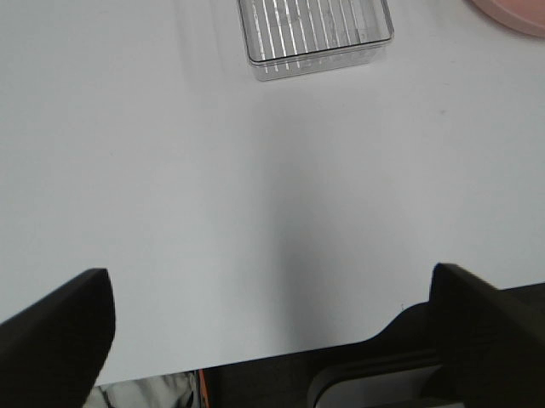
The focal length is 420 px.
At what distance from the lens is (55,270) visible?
1.266 ft

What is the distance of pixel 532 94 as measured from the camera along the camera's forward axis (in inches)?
16.23

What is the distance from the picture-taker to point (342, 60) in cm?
41.1

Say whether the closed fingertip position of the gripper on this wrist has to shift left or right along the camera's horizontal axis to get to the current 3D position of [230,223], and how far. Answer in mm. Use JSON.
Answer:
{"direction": "left", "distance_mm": 38}

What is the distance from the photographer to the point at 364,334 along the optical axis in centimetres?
37.5

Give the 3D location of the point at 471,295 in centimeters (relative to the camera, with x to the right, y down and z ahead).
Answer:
(4.7, 2.6, 10.0)

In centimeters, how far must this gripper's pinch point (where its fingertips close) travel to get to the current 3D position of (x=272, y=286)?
26.8

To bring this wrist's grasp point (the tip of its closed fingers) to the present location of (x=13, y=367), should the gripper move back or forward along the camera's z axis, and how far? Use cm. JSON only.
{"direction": "back", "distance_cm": 4.5}

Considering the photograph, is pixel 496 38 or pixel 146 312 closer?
pixel 146 312

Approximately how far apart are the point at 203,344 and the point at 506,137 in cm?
34.2

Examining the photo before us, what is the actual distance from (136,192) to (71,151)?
7.5 cm

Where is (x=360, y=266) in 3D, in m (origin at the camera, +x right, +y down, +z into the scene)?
(0.082, 0.075, 0.385)

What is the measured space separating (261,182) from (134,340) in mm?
181

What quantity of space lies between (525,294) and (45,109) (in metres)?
0.479

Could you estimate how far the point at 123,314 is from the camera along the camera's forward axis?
0.379 m

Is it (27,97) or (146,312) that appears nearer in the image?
(146,312)

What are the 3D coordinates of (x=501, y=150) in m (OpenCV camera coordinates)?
(0.220, -0.033, 0.404)

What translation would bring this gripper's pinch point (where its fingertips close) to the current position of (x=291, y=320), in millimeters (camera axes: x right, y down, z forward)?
(19, 89, 256)

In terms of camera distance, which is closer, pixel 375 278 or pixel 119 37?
pixel 375 278

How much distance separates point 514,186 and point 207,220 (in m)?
0.290

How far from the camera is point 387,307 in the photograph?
37.9 cm

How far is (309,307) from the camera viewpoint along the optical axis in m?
0.379

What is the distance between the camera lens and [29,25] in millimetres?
423

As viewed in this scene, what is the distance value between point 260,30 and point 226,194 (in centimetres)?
16.8

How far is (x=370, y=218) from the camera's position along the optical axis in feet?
1.290
